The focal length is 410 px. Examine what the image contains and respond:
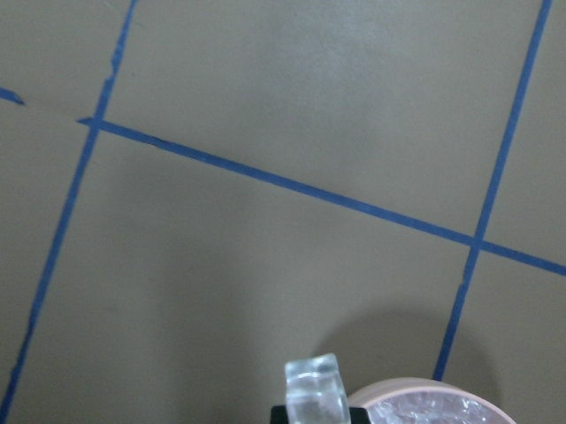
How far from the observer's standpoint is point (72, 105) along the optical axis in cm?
40.7

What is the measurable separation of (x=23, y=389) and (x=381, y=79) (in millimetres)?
473

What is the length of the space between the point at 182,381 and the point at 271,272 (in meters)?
0.14

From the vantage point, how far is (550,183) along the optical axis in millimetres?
421

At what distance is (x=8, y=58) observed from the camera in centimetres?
40.6

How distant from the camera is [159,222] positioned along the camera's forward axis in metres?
0.41

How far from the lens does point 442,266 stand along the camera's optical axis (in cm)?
41.6

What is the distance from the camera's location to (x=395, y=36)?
41.9cm

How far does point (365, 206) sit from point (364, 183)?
23mm

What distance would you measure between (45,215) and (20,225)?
0.086 feet

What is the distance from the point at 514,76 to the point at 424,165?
13.3cm

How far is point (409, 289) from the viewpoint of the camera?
415 millimetres

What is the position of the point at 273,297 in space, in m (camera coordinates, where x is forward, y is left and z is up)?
(0.411, 0.010, -0.087)

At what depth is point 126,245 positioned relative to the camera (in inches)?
15.99

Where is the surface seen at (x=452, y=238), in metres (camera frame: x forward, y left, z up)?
(0.417, -0.172, -0.028)

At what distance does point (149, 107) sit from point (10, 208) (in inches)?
6.68

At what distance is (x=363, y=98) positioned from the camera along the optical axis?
41.6cm

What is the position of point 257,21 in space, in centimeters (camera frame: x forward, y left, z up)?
(41.5, 2.7, 19.2)
